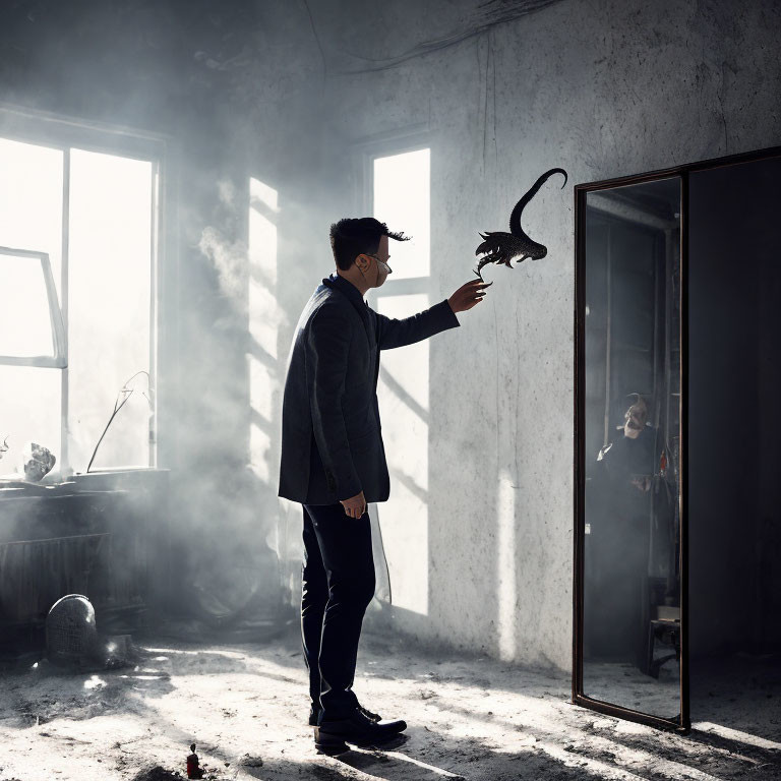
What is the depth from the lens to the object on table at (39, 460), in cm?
419.1
